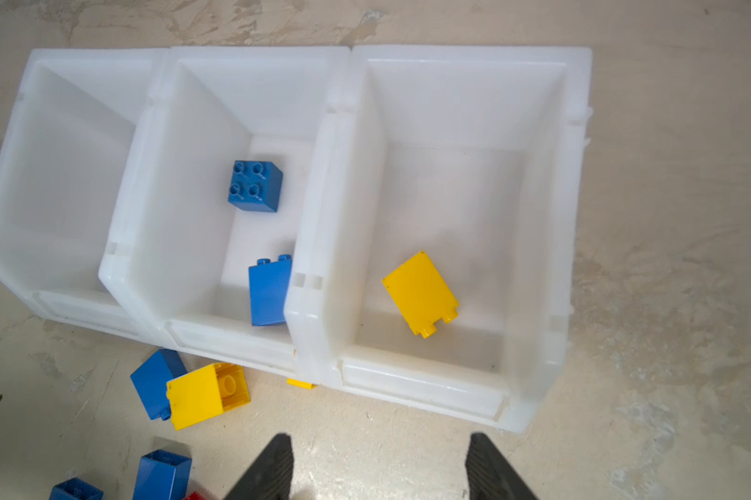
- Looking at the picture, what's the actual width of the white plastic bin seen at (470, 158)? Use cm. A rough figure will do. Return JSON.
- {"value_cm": 12}
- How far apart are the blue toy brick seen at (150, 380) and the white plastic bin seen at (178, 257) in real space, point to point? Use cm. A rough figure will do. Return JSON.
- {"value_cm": 10}
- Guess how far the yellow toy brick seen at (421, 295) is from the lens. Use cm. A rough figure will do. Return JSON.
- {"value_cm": 19}
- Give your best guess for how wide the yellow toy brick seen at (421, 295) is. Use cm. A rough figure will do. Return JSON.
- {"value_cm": 3}
